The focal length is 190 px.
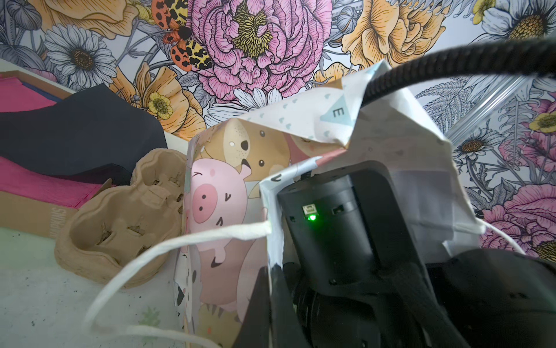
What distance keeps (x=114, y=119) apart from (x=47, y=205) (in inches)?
7.45

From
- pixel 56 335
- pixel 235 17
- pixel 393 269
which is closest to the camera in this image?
pixel 393 269

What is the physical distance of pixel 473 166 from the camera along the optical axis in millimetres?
609

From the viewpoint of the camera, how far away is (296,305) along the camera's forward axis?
0.435 feet

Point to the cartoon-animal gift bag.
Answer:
(222,211)

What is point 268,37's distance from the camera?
18.18 inches

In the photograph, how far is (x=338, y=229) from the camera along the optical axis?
10.1 centimetres

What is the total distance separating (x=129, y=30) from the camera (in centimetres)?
42.0

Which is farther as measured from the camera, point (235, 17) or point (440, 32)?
point (440, 32)

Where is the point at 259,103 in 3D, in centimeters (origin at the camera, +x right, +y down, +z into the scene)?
(-3.1, -16.6, 53.7)

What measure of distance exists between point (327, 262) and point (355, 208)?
0.03 m

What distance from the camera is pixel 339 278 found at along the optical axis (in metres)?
0.10

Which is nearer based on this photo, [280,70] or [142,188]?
[142,188]

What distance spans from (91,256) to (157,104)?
15.93 inches

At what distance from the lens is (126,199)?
0.835ft

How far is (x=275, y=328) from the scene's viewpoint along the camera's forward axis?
6.1 cm

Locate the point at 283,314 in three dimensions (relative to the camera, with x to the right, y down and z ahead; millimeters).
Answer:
(4, 46, 65)

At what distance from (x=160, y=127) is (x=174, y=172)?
0.10 m
